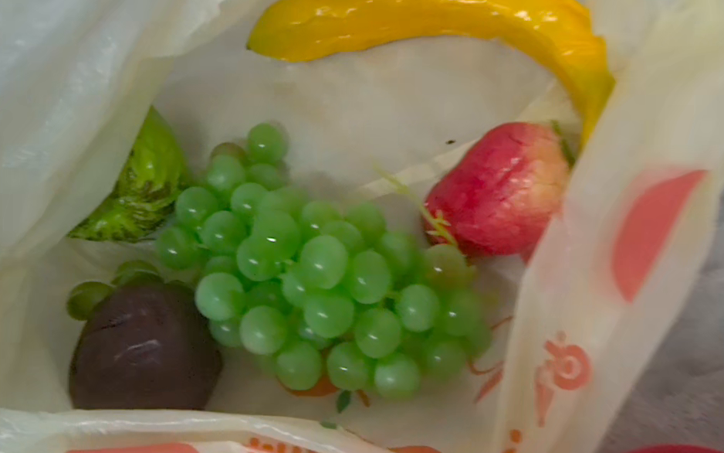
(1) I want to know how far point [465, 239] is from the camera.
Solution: about 22.8 cm
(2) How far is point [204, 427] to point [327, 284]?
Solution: about 6.1 cm
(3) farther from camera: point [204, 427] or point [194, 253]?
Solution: point [194, 253]
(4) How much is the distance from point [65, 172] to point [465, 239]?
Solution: about 15.7 cm
